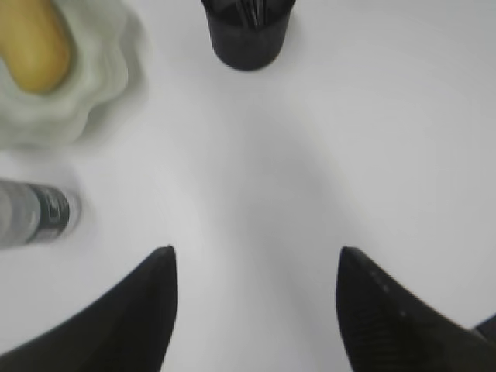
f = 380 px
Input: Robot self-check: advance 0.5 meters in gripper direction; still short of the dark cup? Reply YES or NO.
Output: NO
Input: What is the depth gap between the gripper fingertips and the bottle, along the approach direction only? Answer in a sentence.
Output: The forward offset of the bottle from the gripper's fingertips along the tool axis is 0.169 meters.
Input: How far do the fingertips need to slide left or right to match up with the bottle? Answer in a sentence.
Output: The side-to-side move that centers the gripper on the bottle is 0.168 meters left.
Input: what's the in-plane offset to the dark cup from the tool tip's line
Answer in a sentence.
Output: To point right at the dark cup, I need to shift 0.007 meters left and 0.053 meters up.
